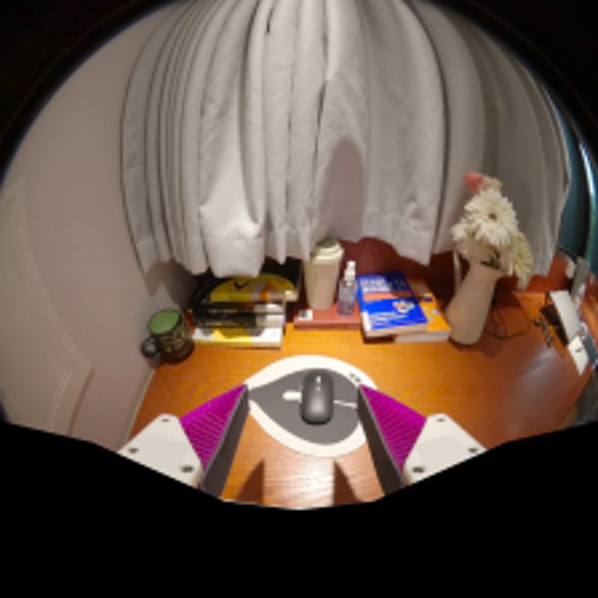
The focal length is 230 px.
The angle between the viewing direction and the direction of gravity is 52°.
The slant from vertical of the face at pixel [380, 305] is 83°.
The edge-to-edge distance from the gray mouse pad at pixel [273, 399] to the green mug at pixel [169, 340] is 6.6 inches.
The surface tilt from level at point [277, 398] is 0°.
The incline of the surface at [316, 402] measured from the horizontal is 4°.
